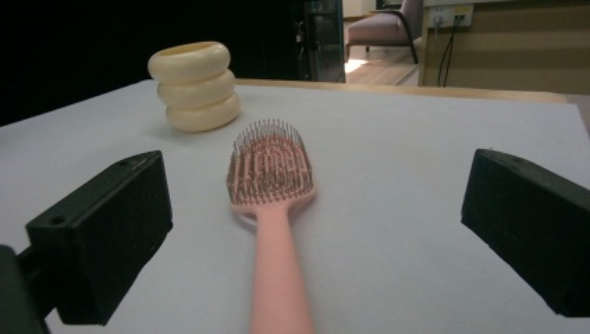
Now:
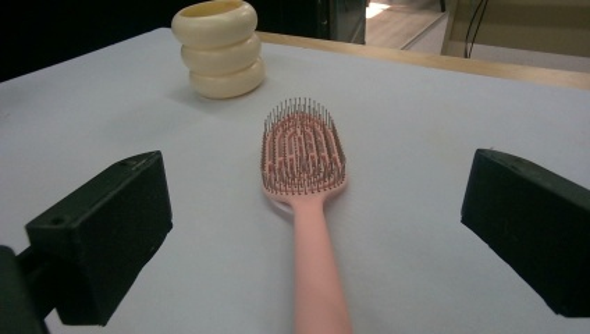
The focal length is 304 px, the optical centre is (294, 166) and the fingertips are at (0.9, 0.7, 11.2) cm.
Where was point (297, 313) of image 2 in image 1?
[254, 314]
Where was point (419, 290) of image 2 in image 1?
[392, 290]
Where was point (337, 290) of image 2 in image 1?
[298, 290]
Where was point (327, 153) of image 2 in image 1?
[295, 167]
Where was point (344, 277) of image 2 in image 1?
[310, 282]
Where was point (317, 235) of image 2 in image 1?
[279, 239]
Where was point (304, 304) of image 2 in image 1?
[261, 302]
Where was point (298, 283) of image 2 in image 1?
[256, 283]
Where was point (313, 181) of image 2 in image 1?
[279, 191]
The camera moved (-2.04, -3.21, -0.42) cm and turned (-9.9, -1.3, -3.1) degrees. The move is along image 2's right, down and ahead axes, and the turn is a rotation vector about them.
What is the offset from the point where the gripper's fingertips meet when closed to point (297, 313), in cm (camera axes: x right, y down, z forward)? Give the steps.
In image 1: (254, 314)
Lens distortion: small
With the camera's turn undone = (254, 314) rotated by (9.9, 1.3, 3.1) degrees = (257, 251)
Parallax in y = 251 - 313 = -62 px
Pixels from centre = 251 - 166 = 85 px
Depth = (focal length · move down - pixels from centre · move ahead) / parallax = (304 · (-3.21) - 85 · (-0.42)) / (-62) = (-975.84 - (-35.7)) / (-62) = -940.14 / (-62) = 15.2 cm
Right of the camera = (x - centre x) · depth / focal length = (297 - 294) · 15.2 / 304 = 0.1 cm
Down from the camera = (y - centre y) · depth / focal length = (313 - 166) · 15.2 / 304 = 7.4 cm
From the fingertips = (right, down, depth) - fingertips = (0.1, 7.4, 15.2) - (0.9, 0.7, 11.2) = (-0.8, 6.7, 4.0) cm
If I closed now, would that point be between the fingertips? no
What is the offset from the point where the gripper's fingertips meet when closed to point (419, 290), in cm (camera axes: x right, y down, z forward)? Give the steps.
In image 1: (392, 290)
Lens distortion: small
With the camera's turn undone = (392, 290) rotated by (9.9, 1.3, 3.1) degrees = (389, 238)
Parallax in y = 238 - 290 = -52 px
Pixels from centre = 238 - 166 = 72 px
Depth = (focal length · move down - pixels from centre · move ahead) / parallax = (304 · (-3.21) - 72 · (-0.42)) / (-52) = (-975.84 - (-30.24)) / (-52) = -945.6 / (-52) = 18.2 cm
Right of the camera = (x - centre x) · depth / focal length = (419 - 294) · 18.2 / 304 = 7.5 cm
Down from the camera = (y - centre y) · depth / focal length = (290 - 166) · 18.2 / 304 = 7.4 cm
From the fingertips = (right, down, depth) - fingertips = (7.5, 7.4, 18.2) - (0.9, 0.7, 11.2) = (6.6, 6.7, 7.0) cm
If I closed now, would that point be between the fingertips? no
